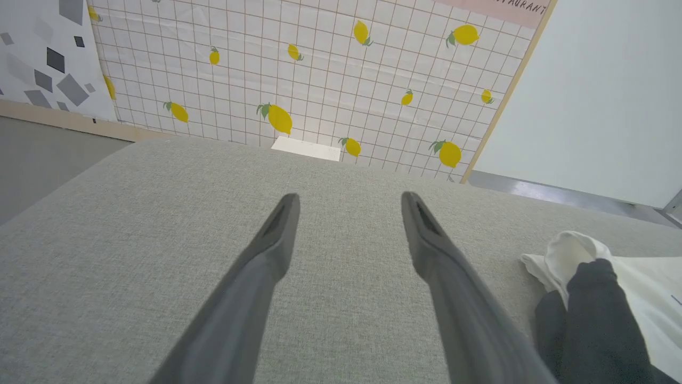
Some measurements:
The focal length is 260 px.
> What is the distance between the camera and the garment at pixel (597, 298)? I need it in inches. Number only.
7.3
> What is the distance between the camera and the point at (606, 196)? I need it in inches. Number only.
47.2
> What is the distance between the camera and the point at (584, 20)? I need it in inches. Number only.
32.6
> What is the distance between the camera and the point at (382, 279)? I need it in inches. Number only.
8.9
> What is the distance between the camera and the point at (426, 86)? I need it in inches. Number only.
31.8
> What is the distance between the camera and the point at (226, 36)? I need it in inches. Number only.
30.1
